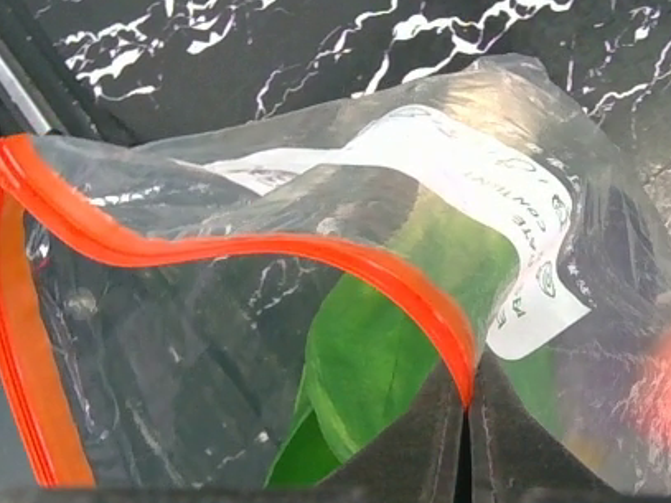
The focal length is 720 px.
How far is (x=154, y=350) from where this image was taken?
472 millimetres

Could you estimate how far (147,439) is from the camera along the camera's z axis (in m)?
0.48

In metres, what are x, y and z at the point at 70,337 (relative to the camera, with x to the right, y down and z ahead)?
(-0.163, 0.055, 0.488)

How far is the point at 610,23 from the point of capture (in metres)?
0.38

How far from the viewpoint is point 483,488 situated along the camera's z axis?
78 millimetres

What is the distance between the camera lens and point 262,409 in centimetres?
45.2

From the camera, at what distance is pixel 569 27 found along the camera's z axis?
384 mm

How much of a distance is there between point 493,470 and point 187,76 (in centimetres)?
42.1

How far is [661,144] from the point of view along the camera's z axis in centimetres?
36.6

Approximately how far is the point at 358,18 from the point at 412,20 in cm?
3.3

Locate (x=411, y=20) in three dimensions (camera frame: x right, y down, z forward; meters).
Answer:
(0.045, -0.134, 0.417)

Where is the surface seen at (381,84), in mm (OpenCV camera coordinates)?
(28, -97, 423)

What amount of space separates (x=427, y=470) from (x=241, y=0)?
1.367ft

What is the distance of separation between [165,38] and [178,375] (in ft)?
0.68

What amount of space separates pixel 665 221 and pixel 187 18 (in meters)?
0.31

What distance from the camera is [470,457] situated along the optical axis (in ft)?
0.31

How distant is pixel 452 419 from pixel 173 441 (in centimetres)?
39.8

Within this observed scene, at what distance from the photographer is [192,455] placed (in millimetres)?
468
